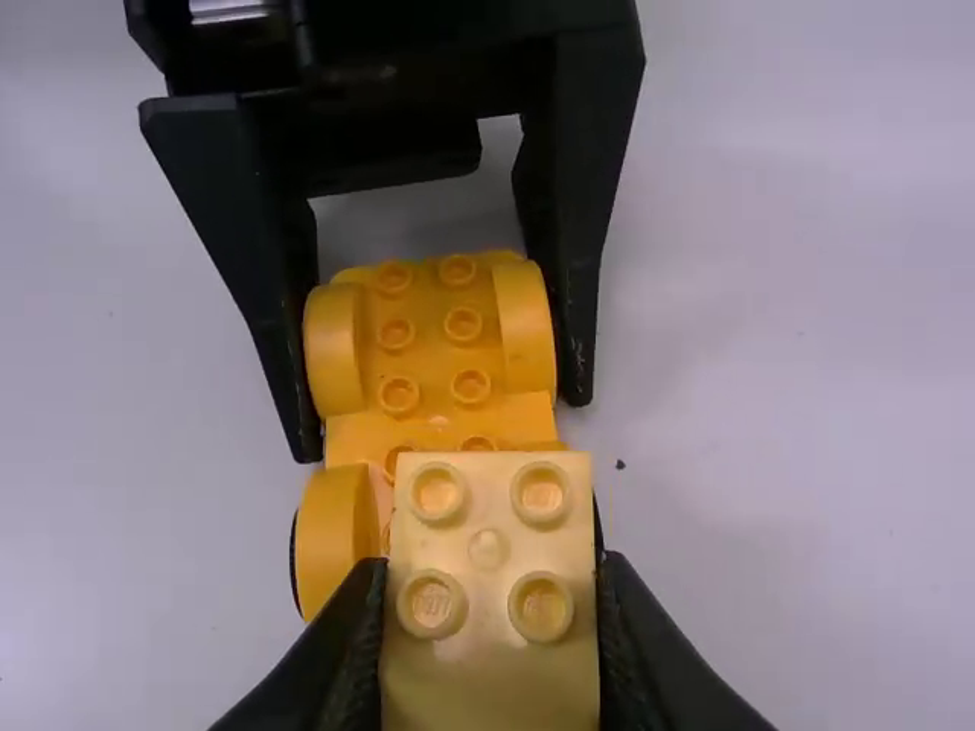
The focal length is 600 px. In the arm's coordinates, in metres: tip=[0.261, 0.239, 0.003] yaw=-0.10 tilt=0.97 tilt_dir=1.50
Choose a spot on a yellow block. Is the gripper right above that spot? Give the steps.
Yellow block: at (489, 638)
Where the gripper would land: (493, 591)
Offset right in the picture ≈ 0.000 m
Offset up in the picture ≈ -0.008 m
Picture right, in the arm's axes = (cos(yaw), sin(yaw)) = (cos(-0.10), sin(-0.10)) = (0.995, -0.100)
Picture up, in the arm's axes = (-sin(yaw), cos(yaw)) = (0.100, 0.995)
Move = offset right × picture right + offset up × picture up = 0.000 × (0.995, -0.100) + (-0.008) × (0.100, 0.995) = (-0.001, -0.008) m
New position = tip + move = (0.261, 0.239) + (-0.001, -0.008) = (0.260, 0.231) m
Distance to move = √((-0.001)² + (-0.008)²) = 0.008 m
Lined up (within 0.02 m)? 0.008 < 0.02, so yes
